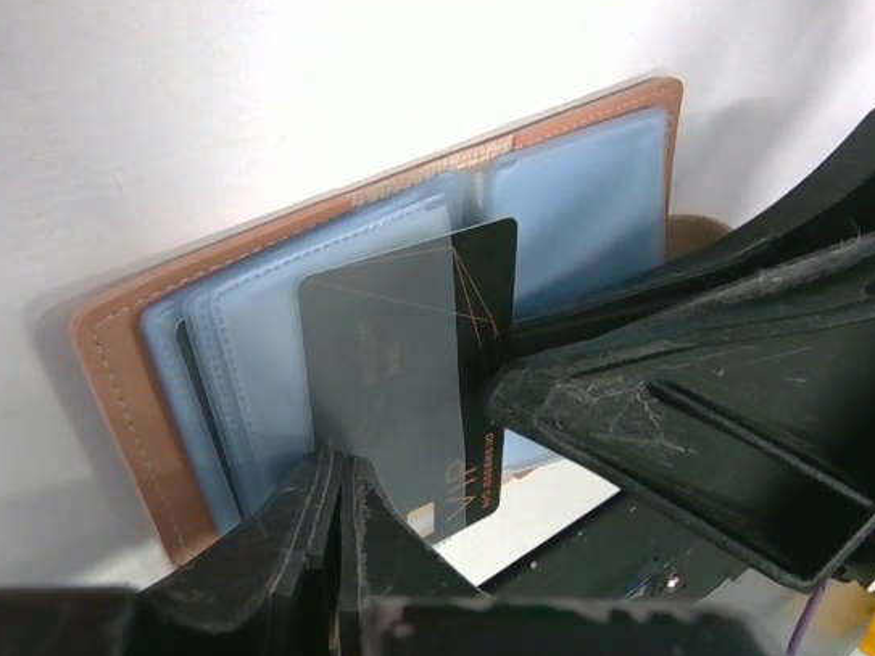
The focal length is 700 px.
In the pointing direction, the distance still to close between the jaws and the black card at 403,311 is 2.3 cm.
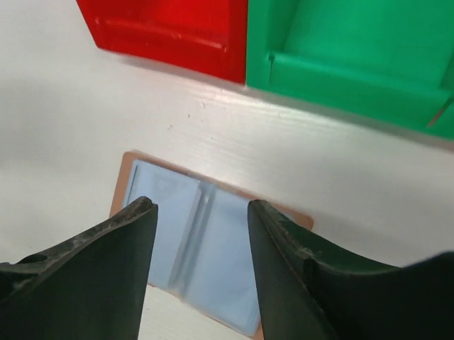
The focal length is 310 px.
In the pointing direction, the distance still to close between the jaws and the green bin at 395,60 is 9.2 cm.
